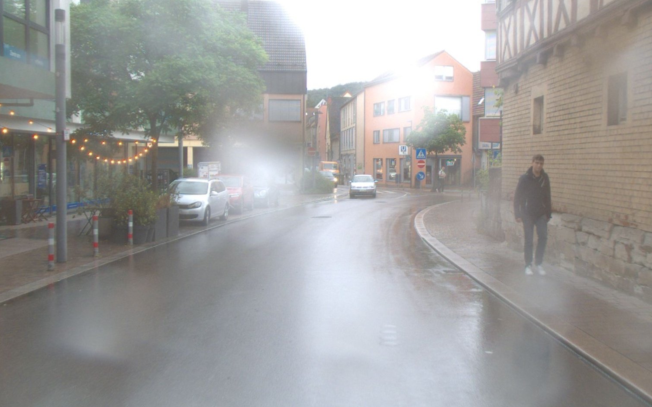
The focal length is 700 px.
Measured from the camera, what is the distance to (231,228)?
2192 cm

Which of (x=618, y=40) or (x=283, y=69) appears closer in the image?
(x=618, y=40)

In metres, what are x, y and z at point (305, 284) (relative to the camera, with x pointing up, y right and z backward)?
(-1.11, -0.29, -10.11)

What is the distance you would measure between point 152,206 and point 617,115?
11241 millimetres

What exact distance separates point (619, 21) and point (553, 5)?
2584 mm

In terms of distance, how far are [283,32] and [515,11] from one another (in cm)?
4214

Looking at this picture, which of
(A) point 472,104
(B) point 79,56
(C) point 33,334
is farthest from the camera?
(A) point 472,104

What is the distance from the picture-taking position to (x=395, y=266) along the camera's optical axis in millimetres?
12369

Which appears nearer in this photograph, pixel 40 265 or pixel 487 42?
pixel 40 265

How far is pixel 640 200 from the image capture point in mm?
8707

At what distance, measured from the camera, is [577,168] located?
35.9 ft

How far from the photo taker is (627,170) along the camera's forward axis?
29.8 feet

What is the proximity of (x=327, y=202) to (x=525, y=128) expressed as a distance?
121 feet

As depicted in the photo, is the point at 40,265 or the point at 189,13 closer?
the point at 40,265

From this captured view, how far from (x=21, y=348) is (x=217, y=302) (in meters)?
4.93

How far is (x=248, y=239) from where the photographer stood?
17.6 m

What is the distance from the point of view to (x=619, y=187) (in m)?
9.34

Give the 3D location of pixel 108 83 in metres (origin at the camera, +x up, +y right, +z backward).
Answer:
(2.95, -5.59, -18.10)

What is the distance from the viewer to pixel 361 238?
58.1 feet

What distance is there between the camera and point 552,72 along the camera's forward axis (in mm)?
12083

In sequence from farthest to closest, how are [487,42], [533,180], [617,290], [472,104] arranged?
[472,104], [487,42], [533,180], [617,290]

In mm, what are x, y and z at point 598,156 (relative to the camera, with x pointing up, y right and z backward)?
(655, 3976, -10064)

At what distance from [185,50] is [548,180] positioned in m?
10.6
